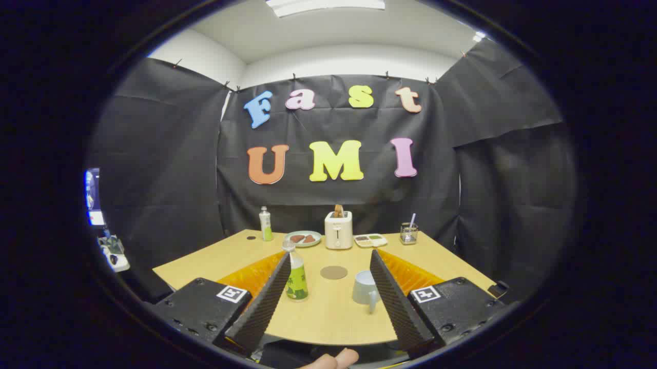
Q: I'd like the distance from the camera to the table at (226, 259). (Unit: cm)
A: 52.2
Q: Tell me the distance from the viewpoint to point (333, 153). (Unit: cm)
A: 107.3
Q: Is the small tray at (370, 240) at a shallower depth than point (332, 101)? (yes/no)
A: yes
